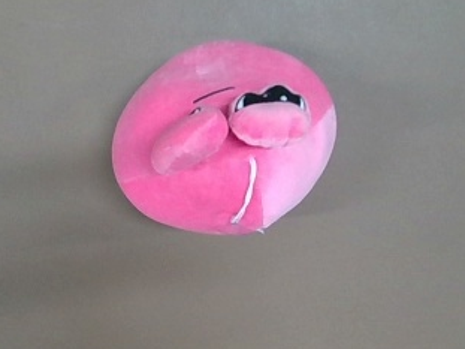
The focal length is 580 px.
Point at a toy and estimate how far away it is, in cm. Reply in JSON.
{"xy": [225, 137], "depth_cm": 39.8}
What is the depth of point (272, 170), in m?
0.431
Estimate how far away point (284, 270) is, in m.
0.597
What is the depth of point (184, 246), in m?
0.592
